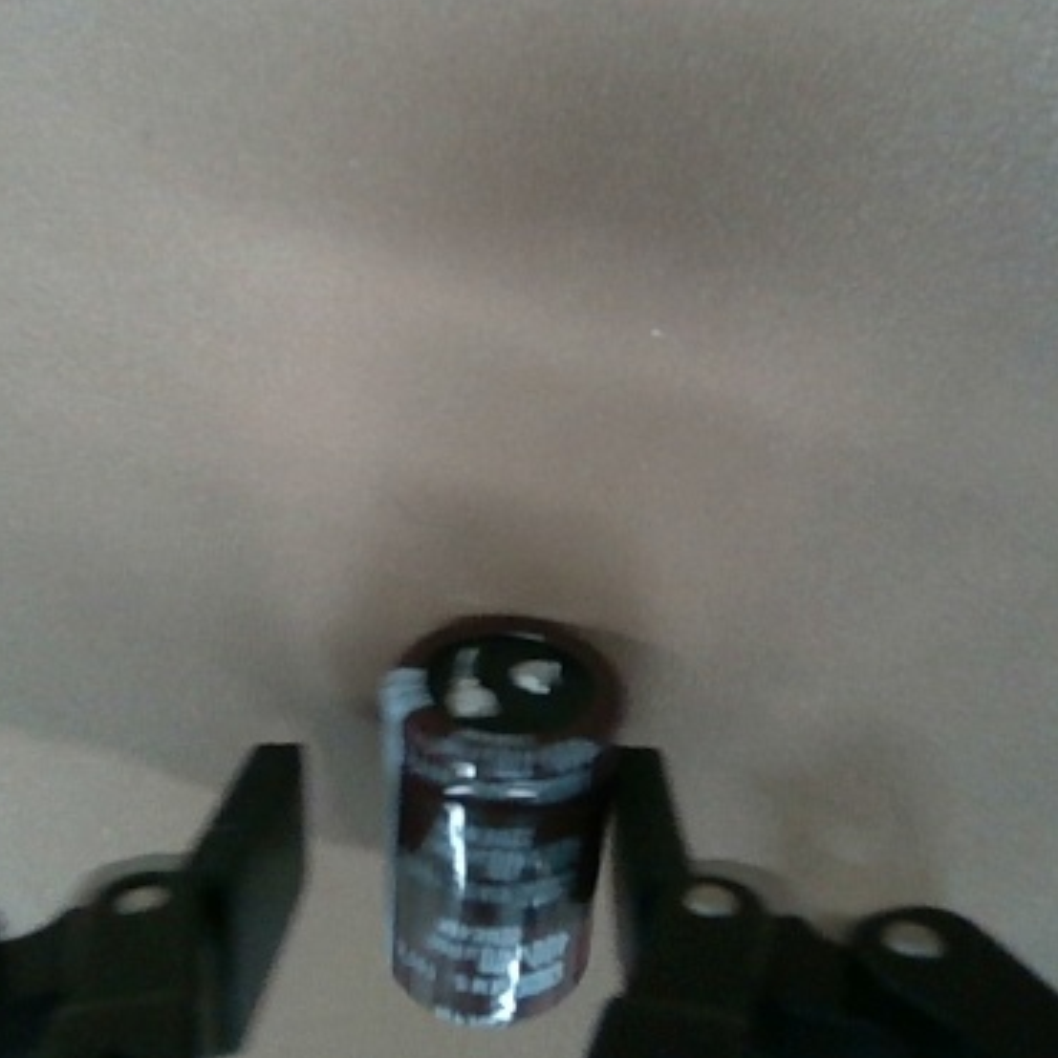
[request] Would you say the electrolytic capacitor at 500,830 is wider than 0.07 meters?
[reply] no
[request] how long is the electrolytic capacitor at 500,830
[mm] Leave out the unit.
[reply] 52
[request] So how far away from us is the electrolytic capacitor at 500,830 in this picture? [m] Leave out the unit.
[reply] 0.134
